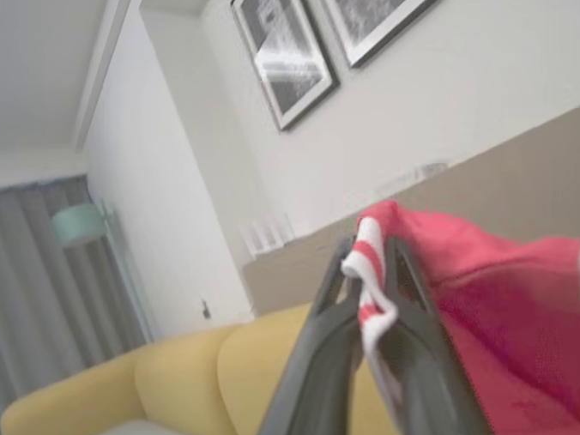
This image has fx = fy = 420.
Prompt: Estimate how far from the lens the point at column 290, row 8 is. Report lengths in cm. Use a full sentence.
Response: The point at column 290, row 8 is at a depth of 156.6 cm.

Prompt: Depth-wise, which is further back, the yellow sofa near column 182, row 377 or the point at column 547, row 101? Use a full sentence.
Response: When the yellow sofa near column 182, row 377 and the point at column 547, row 101 are compared by camera distance, the farther is the yellow sofa near column 182, row 377.

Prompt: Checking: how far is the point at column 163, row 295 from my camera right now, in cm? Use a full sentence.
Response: Relative to the camera, the point at column 163, row 295 sits at a depth of 271.5 cm.

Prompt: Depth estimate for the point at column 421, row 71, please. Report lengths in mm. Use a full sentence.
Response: The point at column 421, row 71 appears at a camera distance of 1199 mm.

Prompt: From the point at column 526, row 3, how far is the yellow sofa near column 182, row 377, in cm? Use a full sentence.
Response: In the real scene, the point at column 526, row 3 and the yellow sofa near column 182, row 377 are separated by 168.8 cm, point to point.

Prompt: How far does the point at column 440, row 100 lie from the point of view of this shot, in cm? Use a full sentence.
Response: The point at column 440, row 100 is at a depth of 116.5 cm.

